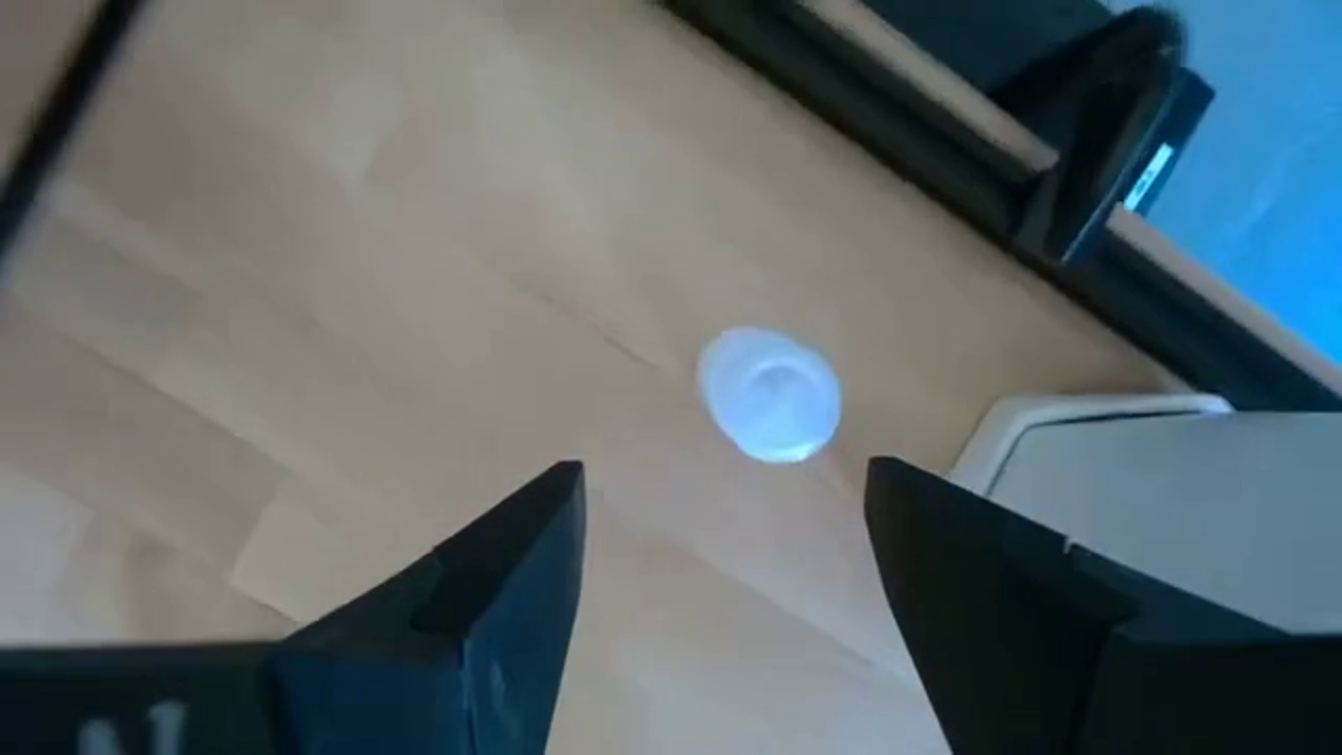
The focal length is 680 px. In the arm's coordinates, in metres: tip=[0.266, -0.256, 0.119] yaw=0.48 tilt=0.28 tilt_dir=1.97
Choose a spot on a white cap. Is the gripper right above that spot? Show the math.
White cap: at (770, 391)
Going straight down, the gripper lands at: (691, 393)
Error right in the image ≈ 0.027 m
Error up in the image ≈ 0.000 m
Image right, in the arm's axes = (cos(yaw), sin(yaw)) = (cos(0.48), sin(0.48)) = (0.887, 0.462)
Image up, in the arm's axes = (-sin(yaw), cos(yaw)) = (-0.462, 0.887)
Move = error right × image right + error up × image up = 0.027 × (0.887, 0.462) + 0.000 × (-0.462, 0.887) = (0.024, 0.012) m
Target = tip + move = (0.266, -0.256) + (0.024, 0.012) = (0.290, -0.244) m
Length of the move = √(0.024² + 0.012²) = 0.027 m
Lined up (within 0.02 m)? 0.027 ≥ 0.02, so no
